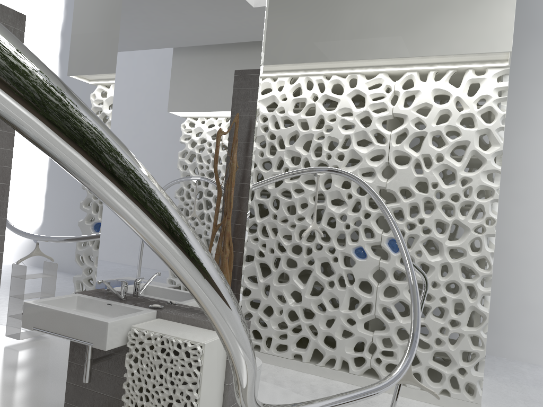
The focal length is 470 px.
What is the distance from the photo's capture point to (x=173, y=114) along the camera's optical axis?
296cm

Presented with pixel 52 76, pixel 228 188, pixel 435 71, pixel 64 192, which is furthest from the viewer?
pixel 64 192

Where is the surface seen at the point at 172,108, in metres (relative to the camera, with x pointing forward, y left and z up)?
(2.96, 0.62, 0.60)

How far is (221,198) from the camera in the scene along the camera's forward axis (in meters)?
2.78

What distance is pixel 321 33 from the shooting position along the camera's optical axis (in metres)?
4.54

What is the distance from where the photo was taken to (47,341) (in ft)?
15.3

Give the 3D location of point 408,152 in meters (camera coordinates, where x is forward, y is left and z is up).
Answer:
(4.53, -1.32, 0.49)

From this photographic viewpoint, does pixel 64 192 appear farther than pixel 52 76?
Yes

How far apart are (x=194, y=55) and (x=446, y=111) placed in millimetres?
2610

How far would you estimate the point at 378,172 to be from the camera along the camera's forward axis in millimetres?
4655

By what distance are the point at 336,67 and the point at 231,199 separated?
262cm

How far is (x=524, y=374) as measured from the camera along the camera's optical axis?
5.49 metres

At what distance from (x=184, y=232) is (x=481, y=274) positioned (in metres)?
4.17

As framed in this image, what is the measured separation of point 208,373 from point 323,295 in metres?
2.57

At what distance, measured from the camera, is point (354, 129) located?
479 centimetres

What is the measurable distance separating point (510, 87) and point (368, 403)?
4516mm

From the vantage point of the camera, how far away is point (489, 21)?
3.91 metres

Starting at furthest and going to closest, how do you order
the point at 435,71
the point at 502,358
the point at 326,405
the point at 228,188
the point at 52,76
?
1. the point at 502,358
2. the point at 435,71
3. the point at 228,188
4. the point at 326,405
5. the point at 52,76

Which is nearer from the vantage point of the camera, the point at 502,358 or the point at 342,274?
the point at 342,274

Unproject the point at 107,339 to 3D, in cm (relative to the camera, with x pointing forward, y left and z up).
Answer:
(243, 85, -70)

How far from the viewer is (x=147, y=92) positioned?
3051mm

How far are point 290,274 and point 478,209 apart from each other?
196cm
